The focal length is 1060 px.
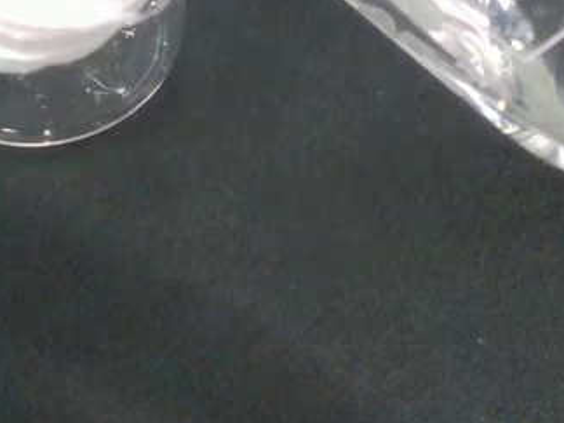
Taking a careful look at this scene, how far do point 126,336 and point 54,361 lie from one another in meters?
0.014

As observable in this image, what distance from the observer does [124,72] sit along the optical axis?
8.82 inches

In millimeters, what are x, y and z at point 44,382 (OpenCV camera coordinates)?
(-46, 33, 207)

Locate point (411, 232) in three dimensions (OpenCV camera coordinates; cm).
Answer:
(2.7, 0.4, 22.6)

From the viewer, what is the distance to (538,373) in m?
0.215

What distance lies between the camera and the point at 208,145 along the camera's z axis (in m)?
0.231

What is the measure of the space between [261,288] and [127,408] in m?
0.036

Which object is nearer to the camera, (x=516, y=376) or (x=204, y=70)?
(x=516, y=376)

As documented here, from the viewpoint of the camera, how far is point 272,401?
20.9 centimetres

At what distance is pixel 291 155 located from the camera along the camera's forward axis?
23.1 centimetres

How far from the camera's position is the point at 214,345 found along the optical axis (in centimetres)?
21.3

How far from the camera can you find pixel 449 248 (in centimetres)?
22.5

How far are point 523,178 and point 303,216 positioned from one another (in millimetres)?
49

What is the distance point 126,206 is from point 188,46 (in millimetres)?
42

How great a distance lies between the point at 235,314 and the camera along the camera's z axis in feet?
0.707

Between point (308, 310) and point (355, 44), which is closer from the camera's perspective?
point (308, 310)
